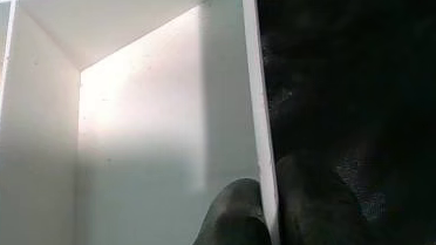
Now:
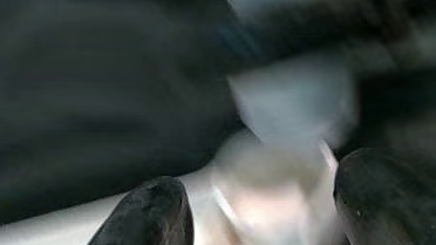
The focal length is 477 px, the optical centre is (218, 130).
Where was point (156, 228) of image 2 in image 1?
on the gripper
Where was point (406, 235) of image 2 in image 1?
on the gripper
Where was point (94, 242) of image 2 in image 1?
on the gripper
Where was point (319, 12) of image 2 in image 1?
out of view
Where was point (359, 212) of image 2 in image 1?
on the gripper
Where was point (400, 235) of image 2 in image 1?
on the gripper
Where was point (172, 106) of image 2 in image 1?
out of view
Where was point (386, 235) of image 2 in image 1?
on the gripper
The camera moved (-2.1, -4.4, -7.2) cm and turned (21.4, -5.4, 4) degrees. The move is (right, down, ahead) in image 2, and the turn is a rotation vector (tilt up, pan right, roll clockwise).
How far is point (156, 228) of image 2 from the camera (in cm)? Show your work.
In image 1: it moves with the camera, so can't triangulate
Estimated depth ≈ 7.6 cm
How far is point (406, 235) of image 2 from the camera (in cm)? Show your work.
In image 1: it moves with the camera, so can't triangulate
Estimated depth ≈ 6.8 cm
